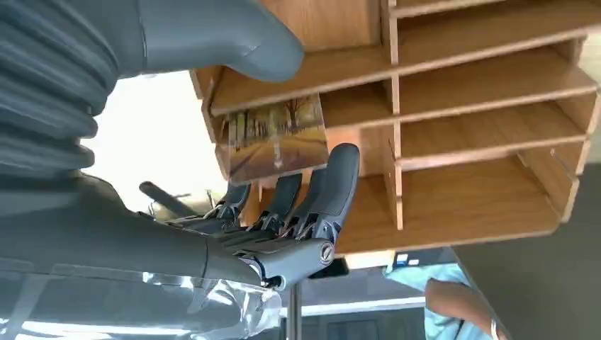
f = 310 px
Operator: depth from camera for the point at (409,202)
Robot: about 22.1 cm
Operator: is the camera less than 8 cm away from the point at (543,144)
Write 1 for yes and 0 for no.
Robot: 0
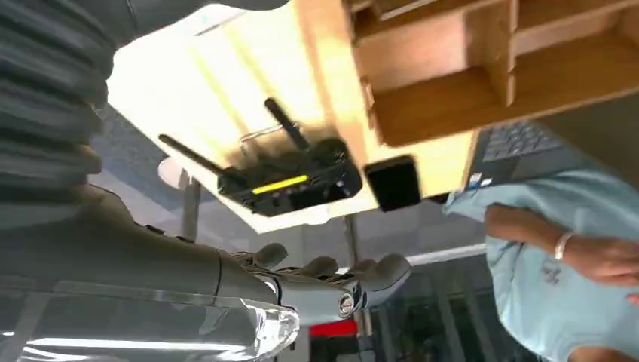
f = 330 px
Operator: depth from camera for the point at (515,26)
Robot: about 21.2 cm
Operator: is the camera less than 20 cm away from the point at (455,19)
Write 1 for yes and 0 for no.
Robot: 0
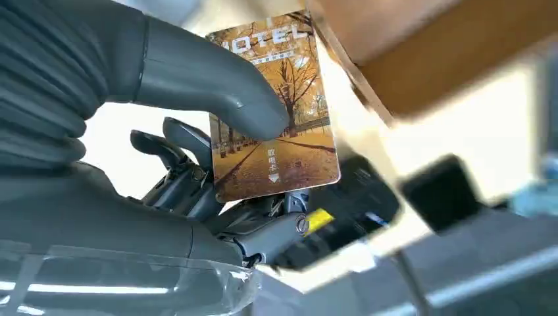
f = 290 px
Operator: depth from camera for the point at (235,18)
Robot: about 20.5 cm
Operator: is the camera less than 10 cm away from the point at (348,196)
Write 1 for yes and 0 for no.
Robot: 0
